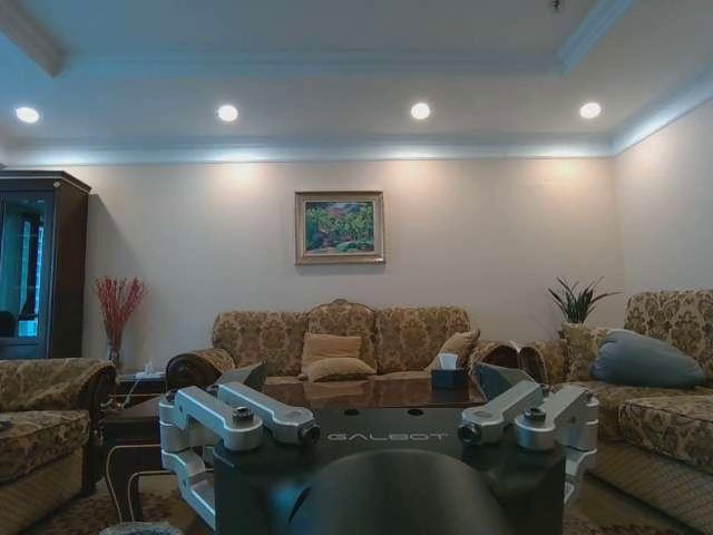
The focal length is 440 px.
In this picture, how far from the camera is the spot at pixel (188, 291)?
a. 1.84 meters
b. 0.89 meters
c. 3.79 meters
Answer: c.
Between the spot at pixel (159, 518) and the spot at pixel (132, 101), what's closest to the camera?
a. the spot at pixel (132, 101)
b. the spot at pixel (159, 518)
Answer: b.
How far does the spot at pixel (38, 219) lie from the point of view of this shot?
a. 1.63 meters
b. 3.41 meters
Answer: b.
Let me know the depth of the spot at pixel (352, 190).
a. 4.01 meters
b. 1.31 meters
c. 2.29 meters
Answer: a.
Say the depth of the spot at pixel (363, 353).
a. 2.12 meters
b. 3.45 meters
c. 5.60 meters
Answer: b.
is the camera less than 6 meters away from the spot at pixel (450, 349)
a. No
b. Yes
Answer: b.
